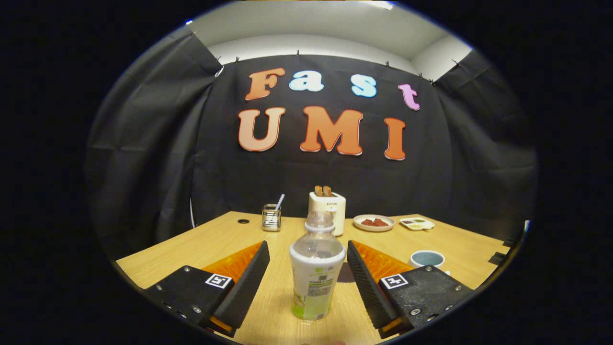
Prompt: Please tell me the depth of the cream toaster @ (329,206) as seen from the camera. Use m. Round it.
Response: 0.51 metres.

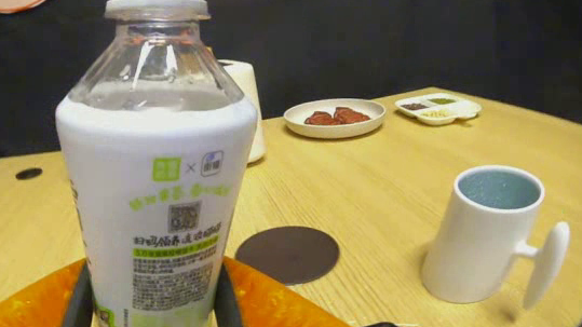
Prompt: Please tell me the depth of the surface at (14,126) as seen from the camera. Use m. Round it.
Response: 0.63 metres.

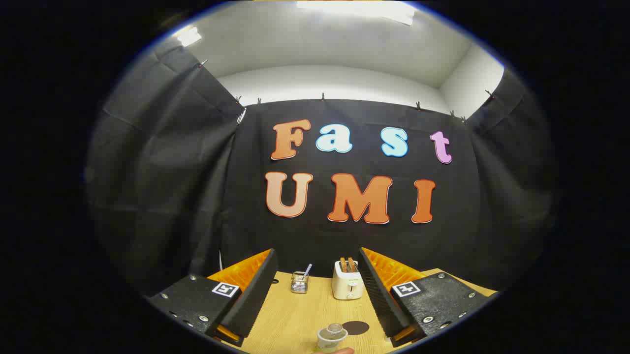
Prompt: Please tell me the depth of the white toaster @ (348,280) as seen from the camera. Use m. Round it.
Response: 0.49 metres.

